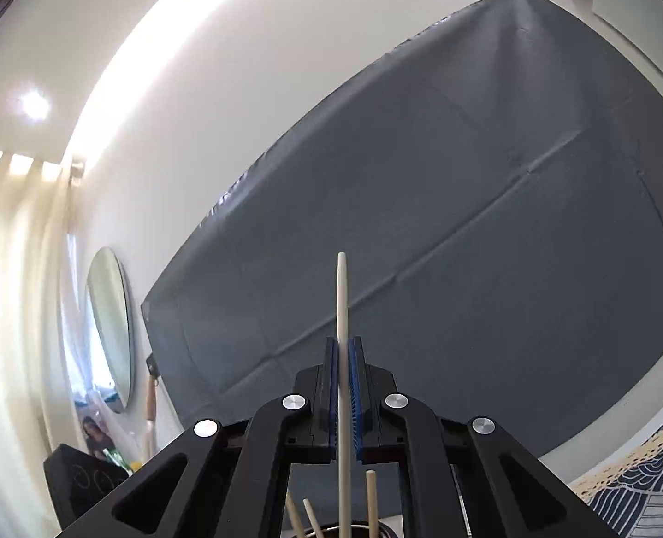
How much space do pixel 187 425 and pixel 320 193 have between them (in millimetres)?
562

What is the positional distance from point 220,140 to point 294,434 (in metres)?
0.580

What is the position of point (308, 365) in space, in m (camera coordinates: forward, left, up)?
(0.370, 0.032, -0.130)

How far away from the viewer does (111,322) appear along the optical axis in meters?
0.696

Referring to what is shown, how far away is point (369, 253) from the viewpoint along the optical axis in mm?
346

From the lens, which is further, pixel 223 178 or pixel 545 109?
pixel 223 178

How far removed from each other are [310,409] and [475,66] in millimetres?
452

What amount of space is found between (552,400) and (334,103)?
0.506 m

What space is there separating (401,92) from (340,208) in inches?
7.71

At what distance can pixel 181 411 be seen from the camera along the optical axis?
0.518 m

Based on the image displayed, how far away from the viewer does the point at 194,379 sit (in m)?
0.492

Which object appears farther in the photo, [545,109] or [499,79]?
[499,79]

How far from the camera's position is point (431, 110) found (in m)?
0.321

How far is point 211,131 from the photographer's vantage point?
1.736 ft

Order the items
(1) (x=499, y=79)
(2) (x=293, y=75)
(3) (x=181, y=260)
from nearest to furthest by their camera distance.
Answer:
(1) (x=499, y=79), (2) (x=293, y=75), (3) (x=181, y=260)

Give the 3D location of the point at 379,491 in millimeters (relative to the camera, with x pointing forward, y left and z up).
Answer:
(304, -66, -311)

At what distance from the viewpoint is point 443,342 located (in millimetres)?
295

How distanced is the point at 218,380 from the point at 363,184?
40.6 centimetres

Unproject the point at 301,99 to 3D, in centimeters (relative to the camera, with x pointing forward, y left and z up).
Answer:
(42.3, 5.2, 29.0)

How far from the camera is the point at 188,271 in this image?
1.689ft

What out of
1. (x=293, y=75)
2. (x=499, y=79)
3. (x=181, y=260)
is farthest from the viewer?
(x=181, y=260)

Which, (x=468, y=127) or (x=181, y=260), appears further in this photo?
(x=181, y=260)

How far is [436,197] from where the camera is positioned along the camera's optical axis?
313mm
